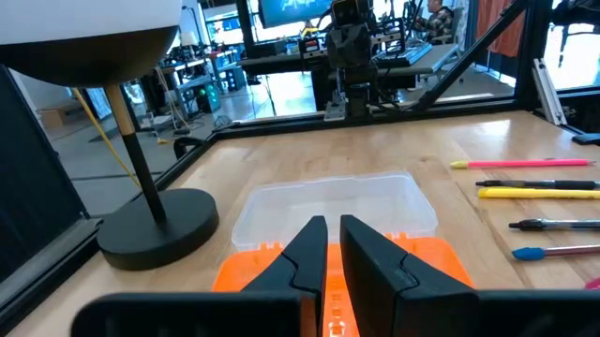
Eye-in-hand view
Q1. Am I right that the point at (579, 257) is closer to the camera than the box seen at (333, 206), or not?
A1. yes

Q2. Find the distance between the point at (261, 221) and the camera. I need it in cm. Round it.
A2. roughly 40 cm

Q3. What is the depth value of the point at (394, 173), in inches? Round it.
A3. roughly 16 in

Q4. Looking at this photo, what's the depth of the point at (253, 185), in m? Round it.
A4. roughly 0.52 m

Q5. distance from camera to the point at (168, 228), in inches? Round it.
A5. roughly 15 in

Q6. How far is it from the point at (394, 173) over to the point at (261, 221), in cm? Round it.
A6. roughly 19 cm

